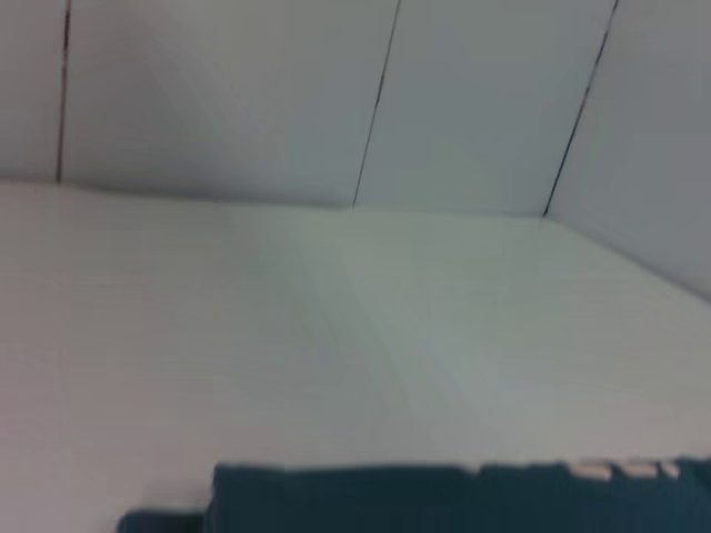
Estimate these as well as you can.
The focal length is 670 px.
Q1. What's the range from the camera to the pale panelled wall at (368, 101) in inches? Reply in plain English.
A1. The depth of the pale panelled wall at (368, 101) is 36.6 inches.

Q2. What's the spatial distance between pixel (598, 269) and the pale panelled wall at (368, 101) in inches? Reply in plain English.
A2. Measured in 3D, the distance from pixel (598, 269) to the pale panelled wall at (368, 101) is 15.6 inches.

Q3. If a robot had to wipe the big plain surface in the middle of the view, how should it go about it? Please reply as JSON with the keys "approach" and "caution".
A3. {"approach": "Keep the tool flat and sweep it lightly across the surface in overlapping strokes", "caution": "Slow down near the edges where it meets the panels, to avoid bumping them"}

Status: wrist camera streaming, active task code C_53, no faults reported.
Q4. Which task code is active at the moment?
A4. C_53

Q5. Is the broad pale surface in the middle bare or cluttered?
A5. Bare

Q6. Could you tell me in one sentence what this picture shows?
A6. A plain, pale flat surface meets light grey panels divided by thin dark lines, with a dark, ridged shape along the bottom edge.

